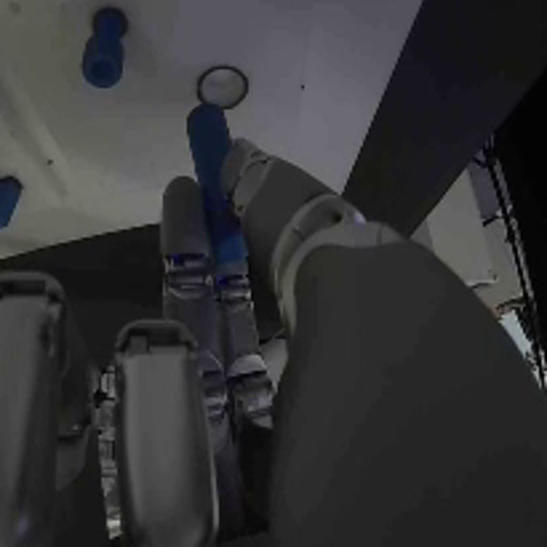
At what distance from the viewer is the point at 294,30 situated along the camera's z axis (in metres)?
0.13

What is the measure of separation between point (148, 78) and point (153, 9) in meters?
0.03

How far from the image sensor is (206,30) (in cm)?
12.3

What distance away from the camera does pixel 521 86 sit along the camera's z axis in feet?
0.59

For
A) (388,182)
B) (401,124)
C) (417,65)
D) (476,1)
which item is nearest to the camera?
(476,1)

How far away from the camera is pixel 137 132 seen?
6.35 inches

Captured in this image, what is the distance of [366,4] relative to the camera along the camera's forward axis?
12.8cm

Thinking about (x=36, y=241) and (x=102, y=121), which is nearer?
(x=102, y=121)

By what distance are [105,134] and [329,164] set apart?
133mm

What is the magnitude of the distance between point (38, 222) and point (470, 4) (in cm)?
25.6

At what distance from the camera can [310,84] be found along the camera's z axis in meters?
0.16

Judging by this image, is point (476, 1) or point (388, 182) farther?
point (388, 182)

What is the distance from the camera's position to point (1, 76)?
0.11 m

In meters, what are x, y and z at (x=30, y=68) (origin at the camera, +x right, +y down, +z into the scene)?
(-0.093, -0.064, 0.114)

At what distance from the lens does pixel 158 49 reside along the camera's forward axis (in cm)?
12.5

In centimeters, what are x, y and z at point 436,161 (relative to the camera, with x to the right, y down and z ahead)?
(11.8, -6.8, 24.3)

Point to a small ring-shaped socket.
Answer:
(225, 84)

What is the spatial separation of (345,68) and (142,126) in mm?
96
